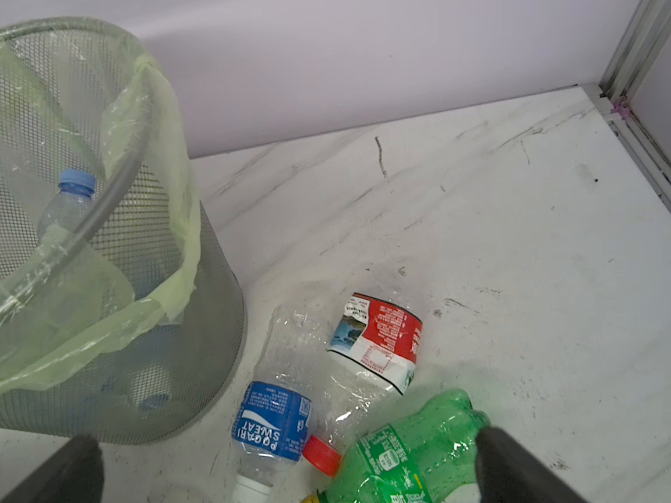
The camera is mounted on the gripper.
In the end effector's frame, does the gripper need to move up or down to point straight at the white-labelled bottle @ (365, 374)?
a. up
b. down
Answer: b
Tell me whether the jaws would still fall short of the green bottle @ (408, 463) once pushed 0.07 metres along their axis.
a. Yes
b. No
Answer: a
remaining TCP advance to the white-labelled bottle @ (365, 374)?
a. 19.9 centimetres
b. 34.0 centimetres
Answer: a
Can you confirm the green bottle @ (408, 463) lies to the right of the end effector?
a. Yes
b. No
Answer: a
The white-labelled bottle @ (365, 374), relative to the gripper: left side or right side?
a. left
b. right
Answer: b
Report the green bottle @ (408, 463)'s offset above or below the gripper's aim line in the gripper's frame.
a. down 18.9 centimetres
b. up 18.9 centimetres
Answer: a
